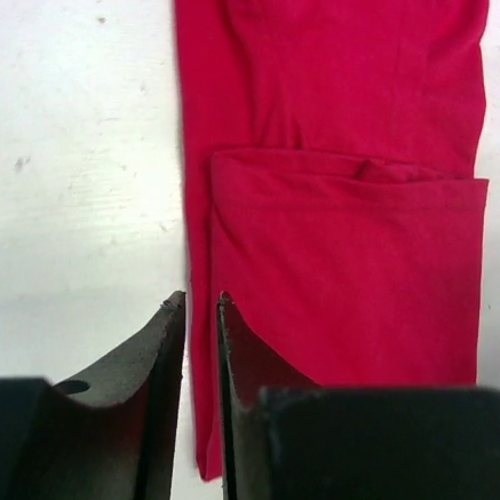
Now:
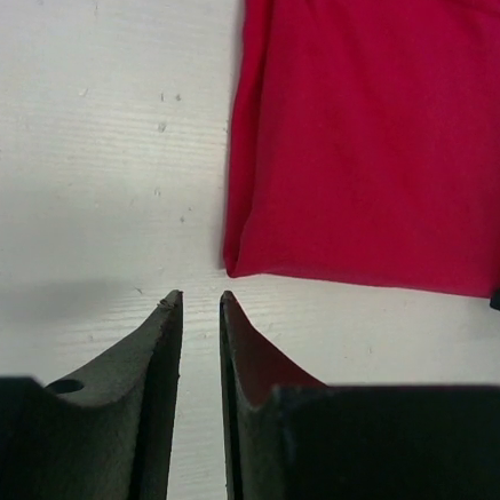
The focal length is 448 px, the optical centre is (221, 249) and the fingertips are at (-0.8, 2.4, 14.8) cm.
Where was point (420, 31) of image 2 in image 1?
[344, 241]
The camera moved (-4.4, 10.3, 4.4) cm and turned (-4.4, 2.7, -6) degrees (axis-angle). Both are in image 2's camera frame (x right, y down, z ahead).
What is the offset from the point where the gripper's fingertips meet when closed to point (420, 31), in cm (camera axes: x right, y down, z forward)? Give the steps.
Same point in image 1: (344, 241)
Lens distortion: small
Corrected for the turn = (344, 241) rotated by (4.4, -2.7, 6) degrees = (324, 219)
Disparity in y = 219 − 31 = 188 px
Pixels from centre = 219 − 249 = -30 px
Depth = (focal length × move down − pixels from centre × move ahead) ÷ disparity = (448 × 10.3 − (-30) × 4.4) ÷ 188 = (4614.4 − (-132)) ÷ 188 = 4746.4 ÷ 188 = 25.2 cm
Right of the camera ≈ 11.4 cm
Down from the camera ≈ -12.5 cm
Offset = (right, down, depth) − fingertips = (11.4, -12.5, 25.2) − (-0.8, 2.4, 14.8) = (12.2, -14.9, 10.4) cm
Between the fingers? no
